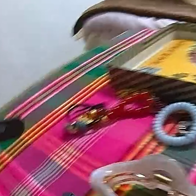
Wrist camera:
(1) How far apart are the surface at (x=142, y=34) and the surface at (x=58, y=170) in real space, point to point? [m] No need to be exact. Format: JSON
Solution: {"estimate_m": 0.40}
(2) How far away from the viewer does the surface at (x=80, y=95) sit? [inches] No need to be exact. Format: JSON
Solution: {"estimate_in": 13}
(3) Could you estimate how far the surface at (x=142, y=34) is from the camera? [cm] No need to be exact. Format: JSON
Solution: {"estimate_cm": 52}
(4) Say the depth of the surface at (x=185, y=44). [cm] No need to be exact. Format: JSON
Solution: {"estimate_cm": 41}
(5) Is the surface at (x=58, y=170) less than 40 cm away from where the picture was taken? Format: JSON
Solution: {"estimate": true}
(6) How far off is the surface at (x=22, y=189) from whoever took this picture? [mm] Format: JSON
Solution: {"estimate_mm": 208}
